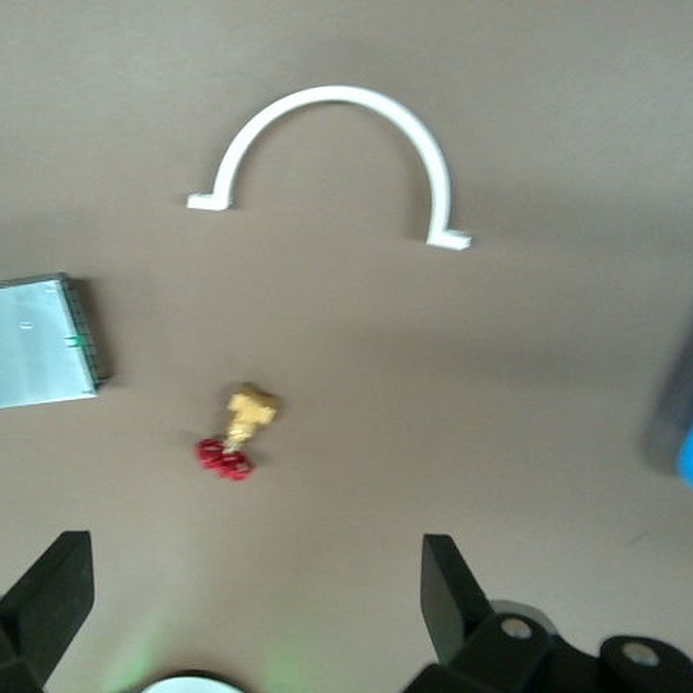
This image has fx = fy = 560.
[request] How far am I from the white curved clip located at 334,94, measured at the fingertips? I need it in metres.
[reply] 0.31m
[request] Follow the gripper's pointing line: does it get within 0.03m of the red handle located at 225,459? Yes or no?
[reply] no
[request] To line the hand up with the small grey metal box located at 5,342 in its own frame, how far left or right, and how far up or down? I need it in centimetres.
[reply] left by 22cm, up by 5cm
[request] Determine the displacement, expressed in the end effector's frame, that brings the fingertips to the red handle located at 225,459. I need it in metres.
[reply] left by 0.05m, down by 0.05m, forward by 0.30m
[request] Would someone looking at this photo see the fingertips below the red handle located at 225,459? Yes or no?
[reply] yes
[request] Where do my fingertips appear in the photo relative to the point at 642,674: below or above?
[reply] above
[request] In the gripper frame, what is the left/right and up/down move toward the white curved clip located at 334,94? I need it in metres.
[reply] right by 0.04m, up by 0.21m
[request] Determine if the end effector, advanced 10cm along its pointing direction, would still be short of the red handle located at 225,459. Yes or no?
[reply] yes
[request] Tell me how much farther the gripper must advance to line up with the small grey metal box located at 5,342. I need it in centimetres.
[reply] 28cm
